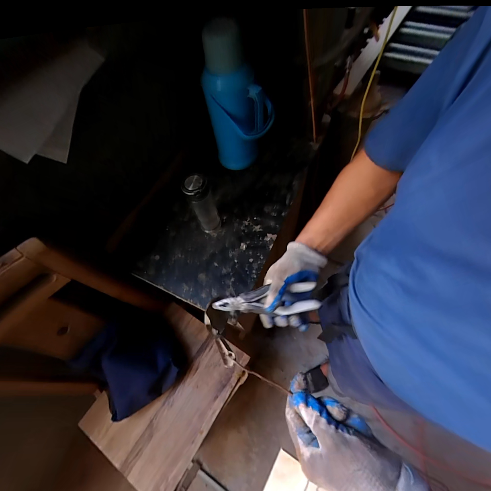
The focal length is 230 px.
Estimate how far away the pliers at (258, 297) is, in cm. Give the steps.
Opposite edges: (212, 307), (316, 299)
True span across the view ≈ 19.6 cm
Span in pixels = √((316 - 212)² + (307 - 299)²) = 104 px
Distance from the camera = focal length × true span / span in pixels = 230 × 19.6 / 104 = 43.3 cm
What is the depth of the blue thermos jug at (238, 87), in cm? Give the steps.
Opposite edges: (219, 18), (252, 162)
True span across the view ≈ 41.6 cm
Span in pixels = √((252 - 219)² + (162 - 18)²) = 148 px
Distance from the camera = focal length × true span / span in pixels = 230 × 41.6 / 148 = 64.6 cm
